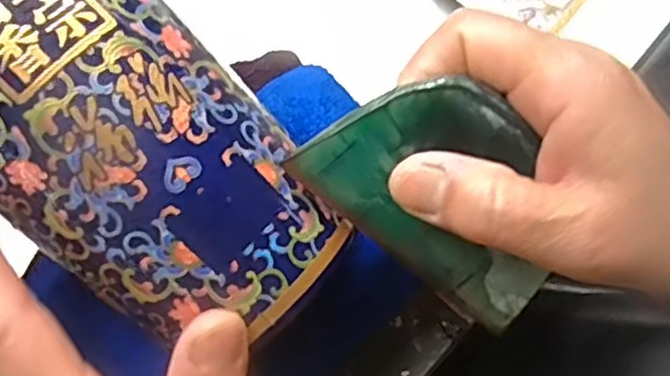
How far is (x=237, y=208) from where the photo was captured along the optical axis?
203 mm

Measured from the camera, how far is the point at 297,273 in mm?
208

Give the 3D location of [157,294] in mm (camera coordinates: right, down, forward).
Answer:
(-52, 31, 206)

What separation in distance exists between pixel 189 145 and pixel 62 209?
0.040m

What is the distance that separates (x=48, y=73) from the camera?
191 mm

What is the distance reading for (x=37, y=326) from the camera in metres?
0.196

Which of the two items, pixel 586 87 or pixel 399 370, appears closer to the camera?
pixel 586 87

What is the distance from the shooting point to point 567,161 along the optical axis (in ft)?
0.668

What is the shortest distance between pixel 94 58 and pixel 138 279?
0.064m

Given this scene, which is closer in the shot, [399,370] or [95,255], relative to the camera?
[95,255]

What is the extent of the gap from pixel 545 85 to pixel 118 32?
0.396ft

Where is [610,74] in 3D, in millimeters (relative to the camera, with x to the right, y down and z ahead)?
(76, -31, 196)

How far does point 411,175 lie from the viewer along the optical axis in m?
0.207

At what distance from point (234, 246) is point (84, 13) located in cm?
7.7

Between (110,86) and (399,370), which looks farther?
(399,370)

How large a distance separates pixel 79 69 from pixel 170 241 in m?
0.053

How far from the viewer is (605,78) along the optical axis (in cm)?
19.6

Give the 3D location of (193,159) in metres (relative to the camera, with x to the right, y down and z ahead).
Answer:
(-0.040, -0.008, 0.200)

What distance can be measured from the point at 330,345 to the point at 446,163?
4.69 inches

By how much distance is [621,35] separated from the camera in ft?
1.878

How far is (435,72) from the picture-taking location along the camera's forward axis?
0.683 ft
